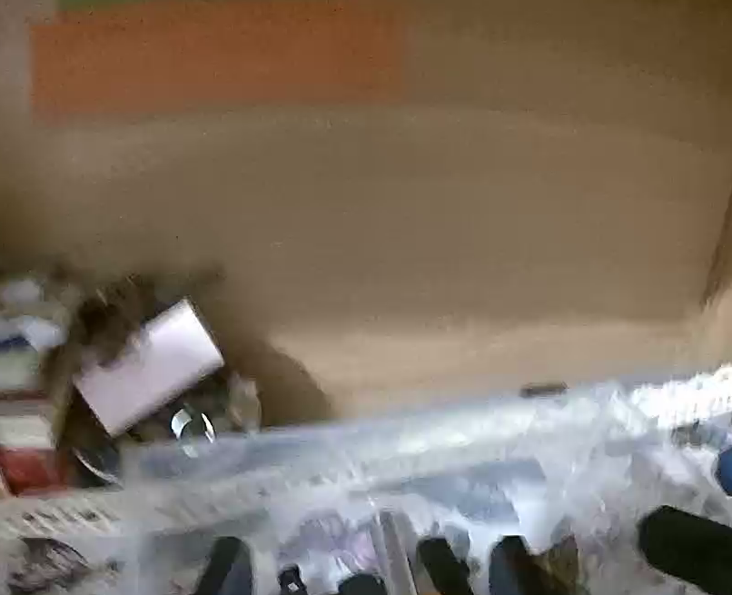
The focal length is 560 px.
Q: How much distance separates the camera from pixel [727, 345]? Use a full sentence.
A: Seen from the camera, pixel [727, 345] lies at a depth of 0.429 metres.
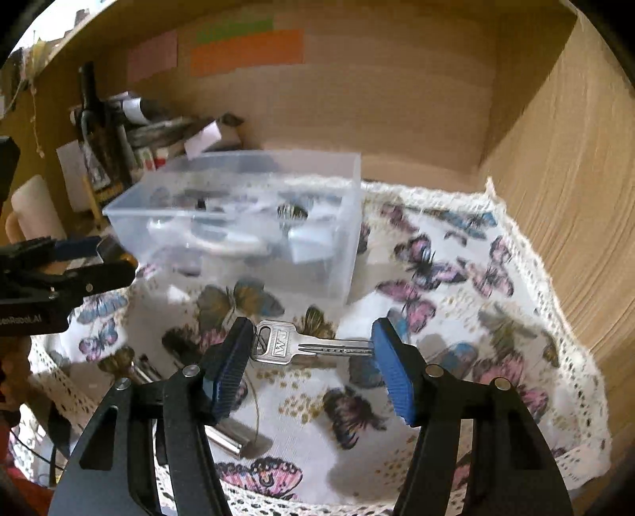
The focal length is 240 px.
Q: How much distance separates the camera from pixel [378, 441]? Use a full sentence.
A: Seen from the camera, pixel [378, 441] lies at a depth of 0.114 metres.
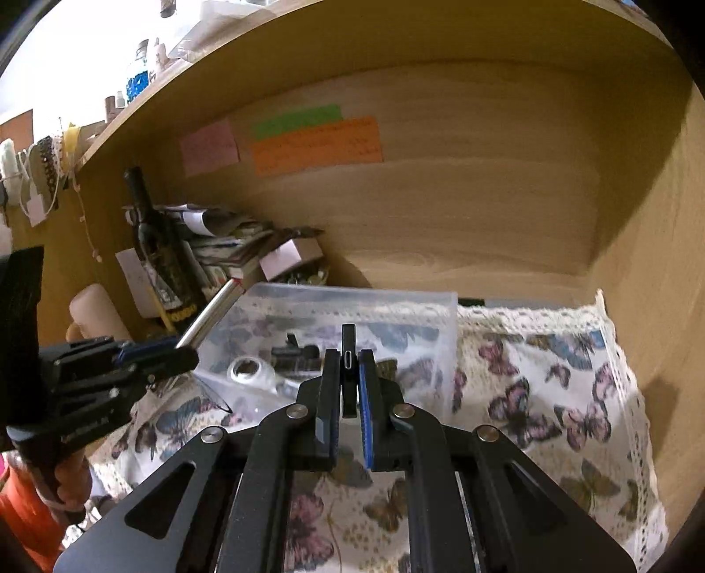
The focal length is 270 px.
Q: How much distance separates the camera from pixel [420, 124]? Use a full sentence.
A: Seen from the camera, pixel [420, 124] lies at a depth of 0.286 metres.
